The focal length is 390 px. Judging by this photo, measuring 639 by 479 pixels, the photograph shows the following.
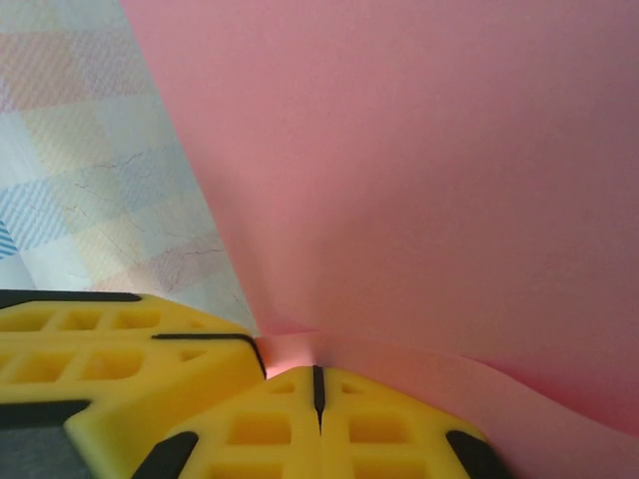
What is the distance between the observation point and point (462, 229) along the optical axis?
0.177 ft

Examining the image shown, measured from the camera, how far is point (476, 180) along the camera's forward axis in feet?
0.163

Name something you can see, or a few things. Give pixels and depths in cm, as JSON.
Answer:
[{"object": "paper", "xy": [419, 150], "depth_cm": 5.3}]

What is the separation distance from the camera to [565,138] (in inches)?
1.63

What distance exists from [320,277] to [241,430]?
0.032 metres

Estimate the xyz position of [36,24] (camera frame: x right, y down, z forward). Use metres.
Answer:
(-0.095, -0.074, 0.133)

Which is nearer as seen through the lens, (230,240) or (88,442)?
(88,442)

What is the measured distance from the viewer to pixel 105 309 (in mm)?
96

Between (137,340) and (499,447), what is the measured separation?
0.239ft

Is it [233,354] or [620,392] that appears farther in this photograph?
[233,354]

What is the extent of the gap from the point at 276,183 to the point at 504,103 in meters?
0.044

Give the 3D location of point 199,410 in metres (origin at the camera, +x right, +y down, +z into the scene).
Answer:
(-0.023, 0.033, 0.077)

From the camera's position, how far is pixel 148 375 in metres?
0.074

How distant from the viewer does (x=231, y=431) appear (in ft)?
0.216

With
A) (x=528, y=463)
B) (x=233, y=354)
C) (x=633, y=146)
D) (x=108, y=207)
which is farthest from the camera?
(x=108, y=207)

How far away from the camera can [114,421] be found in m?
0.064

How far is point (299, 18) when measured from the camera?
2.29 inches

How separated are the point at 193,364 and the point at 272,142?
4.7cm
